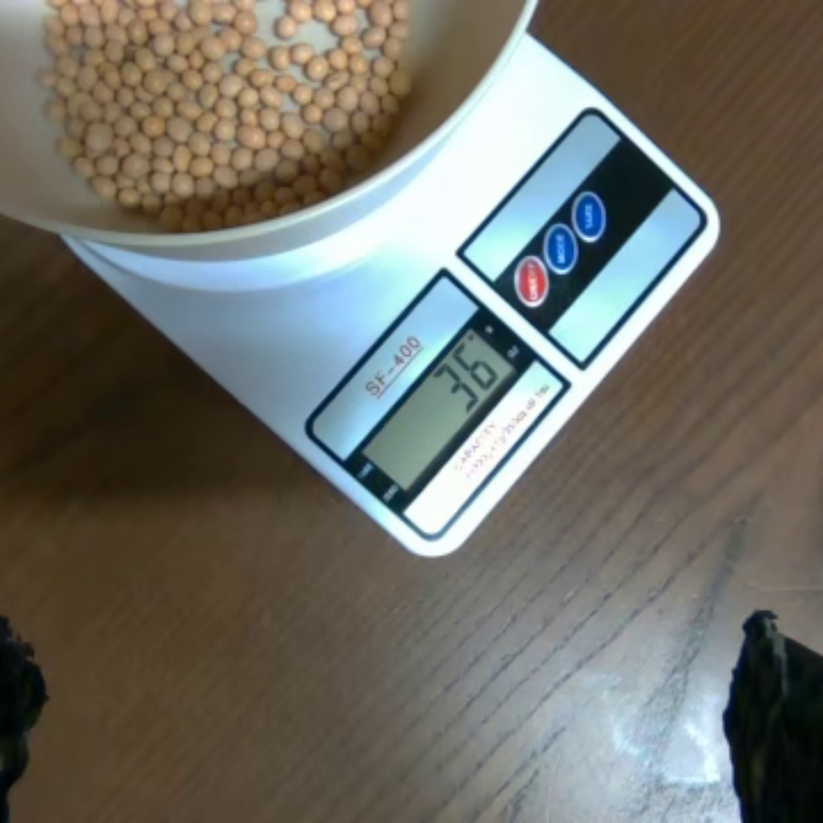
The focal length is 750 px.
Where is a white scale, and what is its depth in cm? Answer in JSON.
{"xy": [417, 364], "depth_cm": 23.4}
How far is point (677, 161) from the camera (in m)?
0.262
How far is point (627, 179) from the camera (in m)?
0.242
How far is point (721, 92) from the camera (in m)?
0.265
